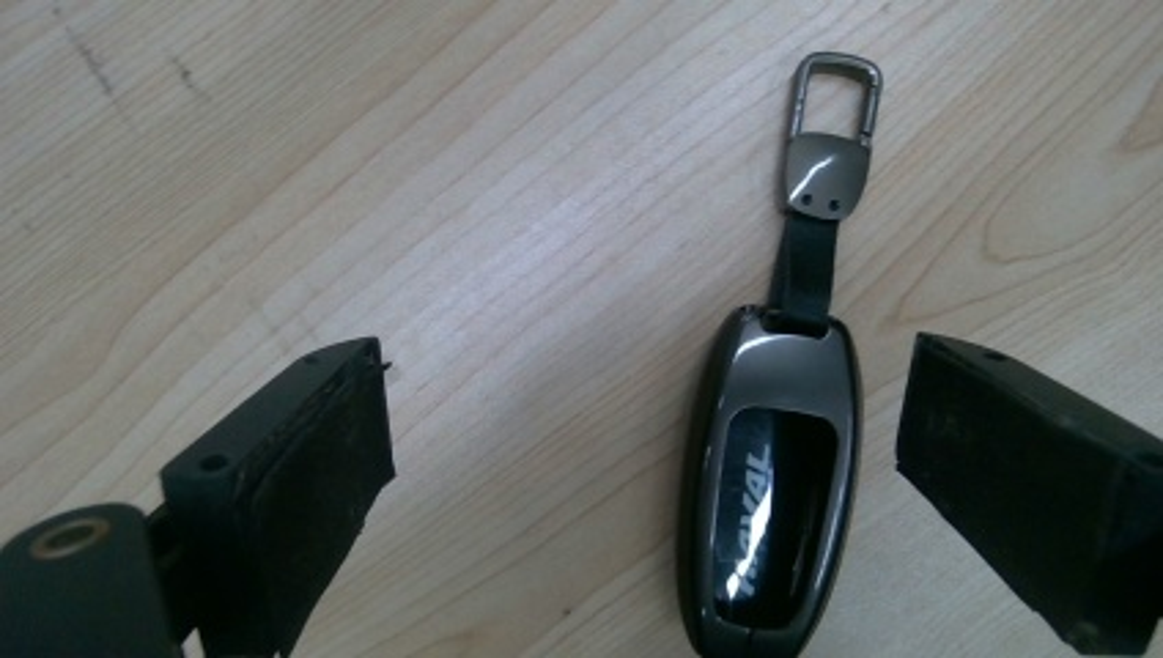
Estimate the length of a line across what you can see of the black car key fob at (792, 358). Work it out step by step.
Real span ≈ 3.3 cm
Edges: (714, 345), (857, 369)
Apparent span = sqrt((857 - 714)^2 + (369 - 345)^2) = 145 px
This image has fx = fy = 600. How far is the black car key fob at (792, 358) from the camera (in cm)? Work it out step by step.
Depth = focal length * real span / apparent span = 600 * 3.3 / 145 = 13.7 cm
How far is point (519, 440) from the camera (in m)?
0.161
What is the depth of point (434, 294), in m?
0.162
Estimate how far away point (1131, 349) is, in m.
0.150
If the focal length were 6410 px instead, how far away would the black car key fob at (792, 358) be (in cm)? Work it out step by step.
Depth = focal length * real span / apparent span = 6410 * 3.3 / 145 = 145.9 cm
